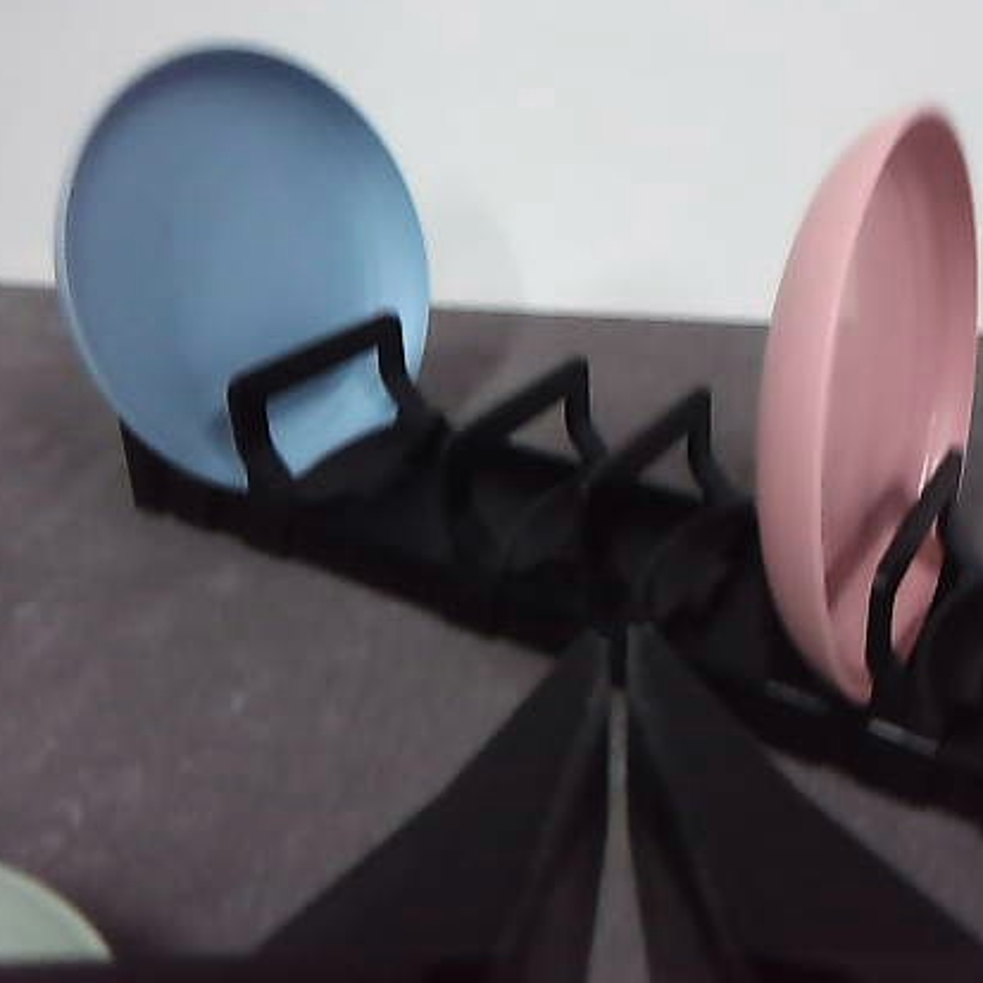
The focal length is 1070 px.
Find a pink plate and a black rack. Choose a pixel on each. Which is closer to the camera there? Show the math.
Pink plate: pixel (865, 410), depth ≈ 40.3 cm
Black rack: pixel (531, 543), depth ≈ 44.8 cm
Comparison: 40.3 < 44.8
Answer: pink plate
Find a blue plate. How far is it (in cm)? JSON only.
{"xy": [241, 220], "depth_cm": 50.0}
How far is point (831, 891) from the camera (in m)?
0.074
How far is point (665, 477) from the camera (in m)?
0.537
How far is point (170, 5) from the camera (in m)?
0.699
